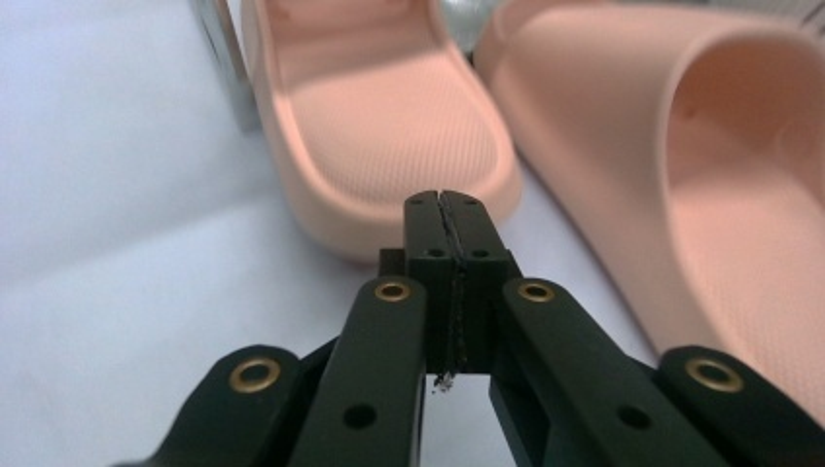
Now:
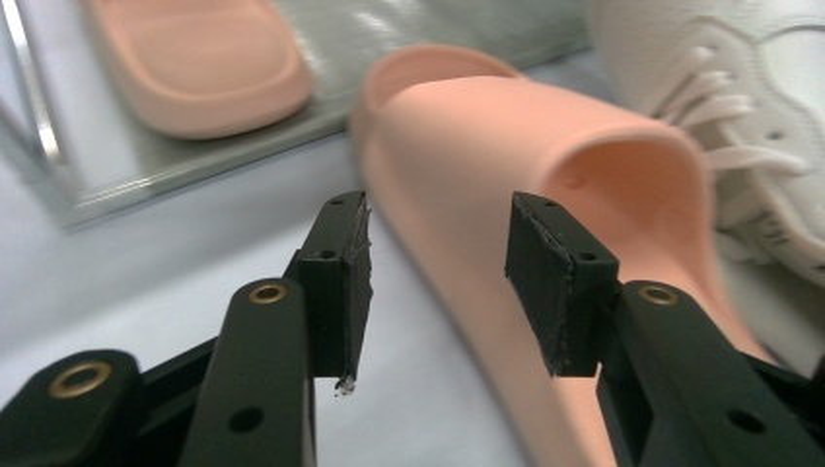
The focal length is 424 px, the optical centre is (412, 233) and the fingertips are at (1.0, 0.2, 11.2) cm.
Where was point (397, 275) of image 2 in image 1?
[538, 210]
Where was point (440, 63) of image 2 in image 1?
[563, 4]
